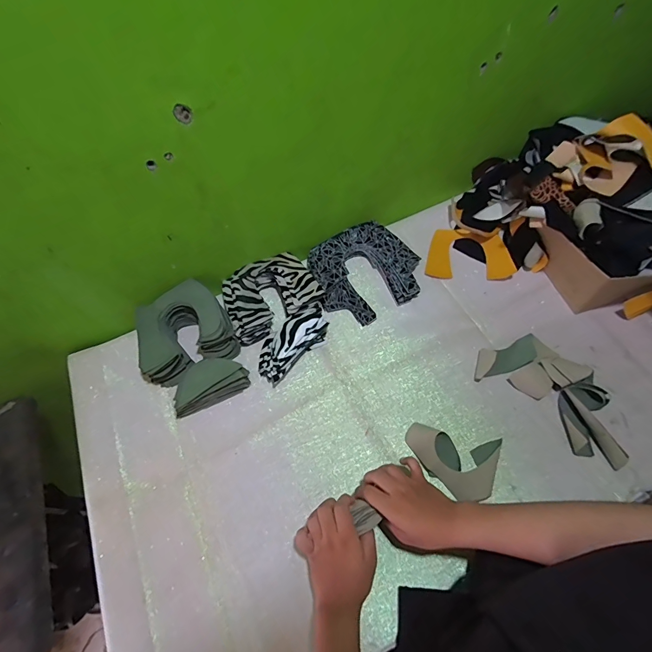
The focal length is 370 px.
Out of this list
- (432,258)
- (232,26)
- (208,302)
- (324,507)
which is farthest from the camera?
(432,258)

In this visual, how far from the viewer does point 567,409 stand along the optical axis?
56.7 cm

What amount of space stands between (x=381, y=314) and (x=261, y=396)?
26.4 centimetres

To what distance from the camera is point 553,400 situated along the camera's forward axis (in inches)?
22.98

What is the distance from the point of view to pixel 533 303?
2.169 ft

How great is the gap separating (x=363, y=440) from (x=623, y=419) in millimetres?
398

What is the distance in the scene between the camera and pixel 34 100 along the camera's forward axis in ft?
1.251

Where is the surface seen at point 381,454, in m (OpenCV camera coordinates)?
(0.086, 0.197, 0.566)

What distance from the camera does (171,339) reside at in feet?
2.076

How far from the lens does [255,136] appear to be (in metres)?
0.506

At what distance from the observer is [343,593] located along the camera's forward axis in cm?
42.7

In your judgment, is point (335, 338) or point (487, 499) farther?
point (335, 338)

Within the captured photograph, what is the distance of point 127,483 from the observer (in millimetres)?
560

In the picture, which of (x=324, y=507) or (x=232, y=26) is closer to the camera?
(x=232, y=26)

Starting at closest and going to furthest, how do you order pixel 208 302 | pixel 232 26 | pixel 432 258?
pixel 232 26 → pixel 208 302 → pixel 432 258

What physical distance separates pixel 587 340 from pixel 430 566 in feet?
1.468

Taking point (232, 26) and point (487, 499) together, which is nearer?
point (232, 26)

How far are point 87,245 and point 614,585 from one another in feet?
2.156

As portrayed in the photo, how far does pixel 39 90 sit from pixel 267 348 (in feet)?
1.408

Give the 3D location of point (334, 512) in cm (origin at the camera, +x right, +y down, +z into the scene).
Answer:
(1.1, 24.0, 47.4)

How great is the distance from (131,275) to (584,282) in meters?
0.745

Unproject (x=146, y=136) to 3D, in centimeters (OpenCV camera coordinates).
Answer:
(-21.8, -23.0, 44.8)

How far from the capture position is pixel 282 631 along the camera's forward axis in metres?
0.477
